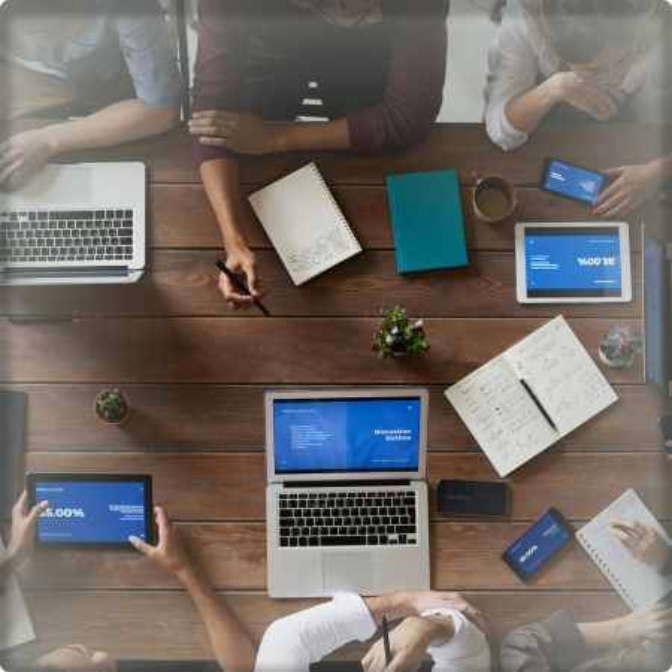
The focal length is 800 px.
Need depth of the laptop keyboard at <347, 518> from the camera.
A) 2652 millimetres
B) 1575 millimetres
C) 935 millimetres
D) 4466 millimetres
B
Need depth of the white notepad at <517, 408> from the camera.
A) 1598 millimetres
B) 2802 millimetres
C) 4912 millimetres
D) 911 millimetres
A
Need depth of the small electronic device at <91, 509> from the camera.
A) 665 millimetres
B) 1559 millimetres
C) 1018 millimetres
B
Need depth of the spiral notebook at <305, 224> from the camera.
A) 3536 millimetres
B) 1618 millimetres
B
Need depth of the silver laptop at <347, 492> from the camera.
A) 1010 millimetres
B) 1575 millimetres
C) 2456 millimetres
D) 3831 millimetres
B
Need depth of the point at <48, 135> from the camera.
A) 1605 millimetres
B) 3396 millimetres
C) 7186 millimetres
A
